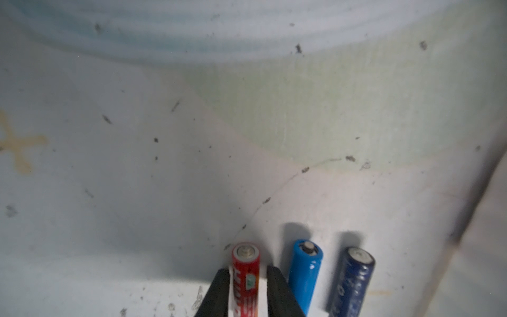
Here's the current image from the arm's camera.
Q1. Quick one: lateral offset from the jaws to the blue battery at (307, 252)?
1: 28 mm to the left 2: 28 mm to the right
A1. 2

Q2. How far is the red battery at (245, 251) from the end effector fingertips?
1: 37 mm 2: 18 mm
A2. 2

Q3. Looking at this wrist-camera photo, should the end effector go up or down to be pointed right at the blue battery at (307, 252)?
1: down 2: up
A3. 2

